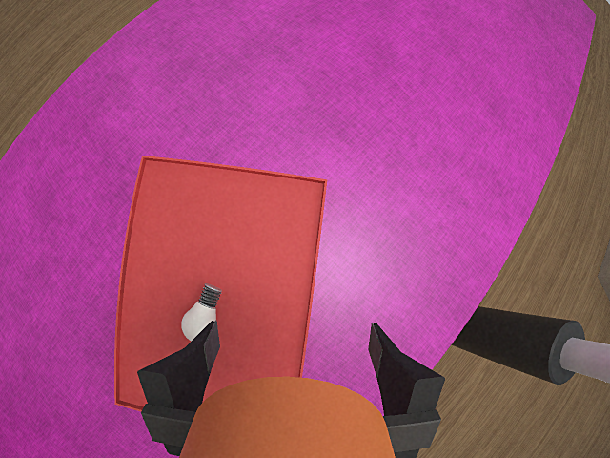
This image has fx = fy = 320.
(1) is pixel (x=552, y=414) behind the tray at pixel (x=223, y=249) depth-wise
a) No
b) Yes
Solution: b) Yes
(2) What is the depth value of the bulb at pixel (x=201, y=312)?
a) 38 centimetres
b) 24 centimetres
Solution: b) 24 centimetres
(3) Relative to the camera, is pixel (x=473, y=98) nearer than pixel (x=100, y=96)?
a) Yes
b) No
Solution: b) No
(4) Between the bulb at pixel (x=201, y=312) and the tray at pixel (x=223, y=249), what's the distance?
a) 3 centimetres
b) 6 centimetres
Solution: b) 6 centimetres
